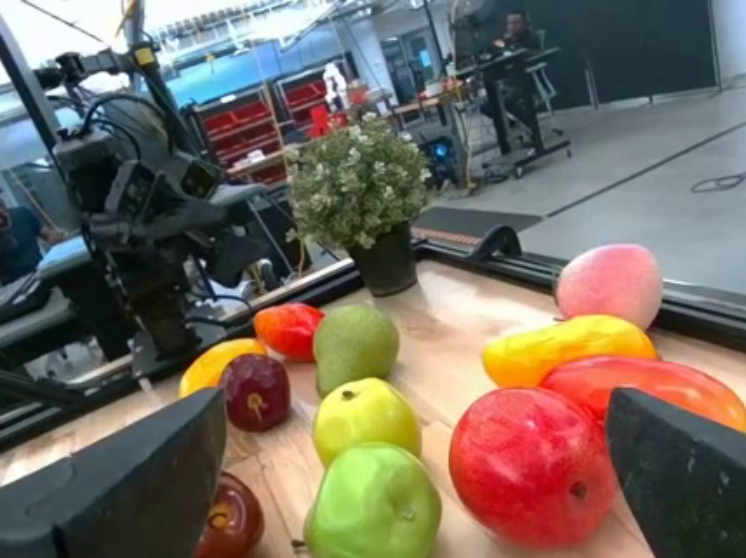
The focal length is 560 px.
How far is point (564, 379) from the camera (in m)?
0.333
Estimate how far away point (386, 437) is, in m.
0.364
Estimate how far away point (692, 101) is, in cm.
419.4
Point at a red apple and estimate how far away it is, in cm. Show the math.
Position in the image: (531, 471)
Edges: (461, 418), (604, 514)
Size in pixels = √((604 − 461)² + (514 − 418)²) = 172 px
True size ≈ 8.2 cm
Distance from the camera = focal length × true size ÷ size in pixels = 560 × 8.2 ÷ 172 = 26.7 cm
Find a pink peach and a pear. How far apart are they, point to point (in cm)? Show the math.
Pink peach: pixel (609, 284), depth ≈ 41.7 cm
Pear: pixel (357, 332), depth ≈ 49.8 cm
Difference in the image plane ≈ 19.2 cm
Depth difference = 49.8 − 41.7 = 8.1 cm
Total distance = √(difference in the image plane² + depth difference²) = √(19.2² + 8.1²) = 20.8 cm
